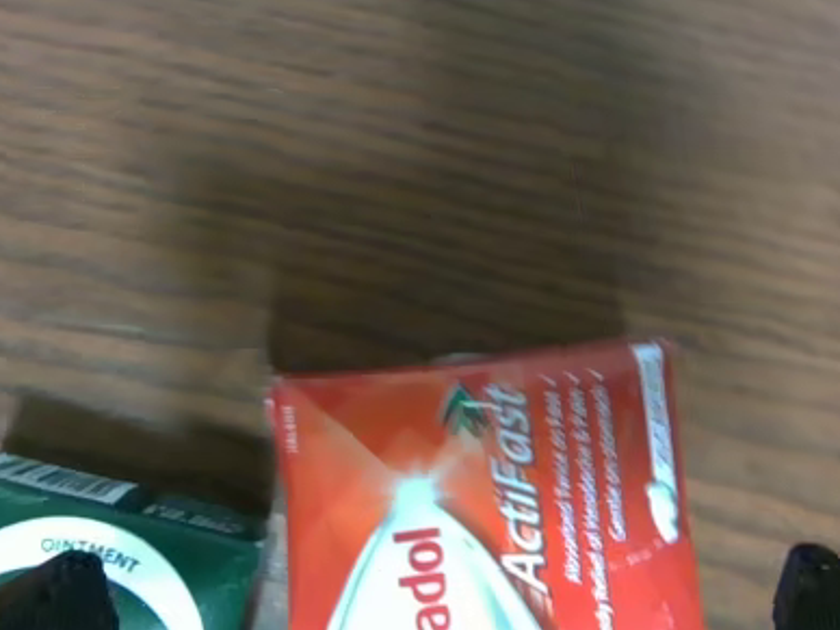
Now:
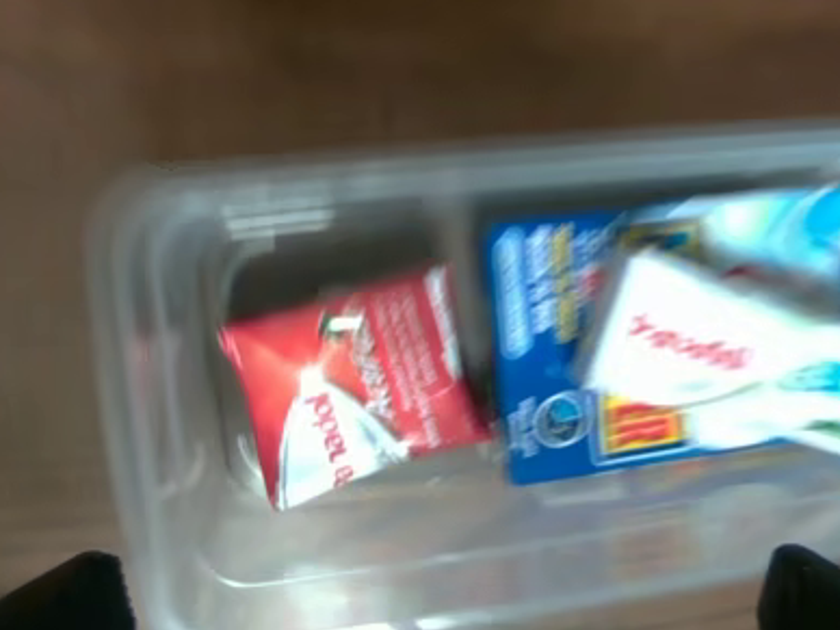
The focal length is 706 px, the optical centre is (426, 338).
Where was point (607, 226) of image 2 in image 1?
out of view
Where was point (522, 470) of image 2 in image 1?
out of view
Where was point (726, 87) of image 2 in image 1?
out of view
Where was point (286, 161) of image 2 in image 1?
out of view
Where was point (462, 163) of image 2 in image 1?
out of view
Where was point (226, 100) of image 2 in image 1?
out of view
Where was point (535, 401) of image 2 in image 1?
out of view
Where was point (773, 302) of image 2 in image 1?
out of view
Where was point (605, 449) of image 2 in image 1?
out of view
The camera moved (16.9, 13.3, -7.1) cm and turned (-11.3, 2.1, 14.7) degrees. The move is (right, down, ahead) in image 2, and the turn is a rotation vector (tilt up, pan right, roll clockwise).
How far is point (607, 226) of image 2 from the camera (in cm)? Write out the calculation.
Match in image 1: out of view, so can't triangulate
Depth by eye ≈ 26.4 cm
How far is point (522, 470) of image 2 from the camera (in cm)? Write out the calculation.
Match in image 1: out of view, so can't triangulate
Depth by eye ≈ 27.2 cm
